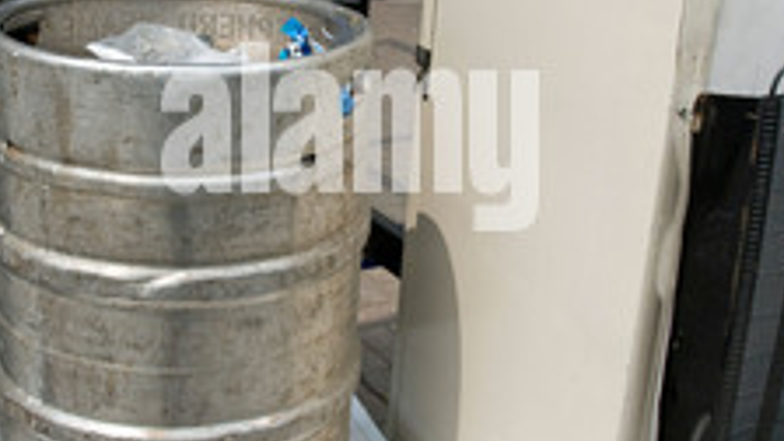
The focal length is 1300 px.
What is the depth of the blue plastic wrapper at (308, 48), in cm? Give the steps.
Opposite edges: (281, 30), (353, 109)
Actual span ≈ 14.1 cm
Apparent span = √((353 − 281)² + (109 − 30)²) = 107 px
Depth = focal length × actual span ÷ apparent span = 1300 × 14.1 ÷ 107 = 171.3 cm
